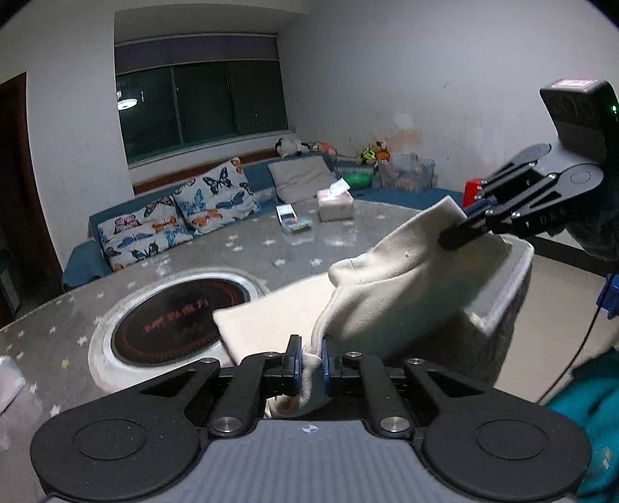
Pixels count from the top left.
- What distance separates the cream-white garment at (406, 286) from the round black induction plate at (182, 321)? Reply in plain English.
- I'd say 33.0 cm.
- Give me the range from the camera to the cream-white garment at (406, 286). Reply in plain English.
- It's 18.3 cm away.
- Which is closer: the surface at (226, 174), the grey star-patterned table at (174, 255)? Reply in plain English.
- That's the grey star-patterned table at (174, 255).
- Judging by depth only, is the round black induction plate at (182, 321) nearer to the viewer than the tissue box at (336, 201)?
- Yes
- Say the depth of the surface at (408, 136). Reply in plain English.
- I'd say 220.7 cm.
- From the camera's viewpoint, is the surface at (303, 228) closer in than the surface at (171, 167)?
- Yes
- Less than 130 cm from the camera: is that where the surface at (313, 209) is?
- Yes
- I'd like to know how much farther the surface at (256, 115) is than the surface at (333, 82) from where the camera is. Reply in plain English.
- It's 49.1 cm farther away.
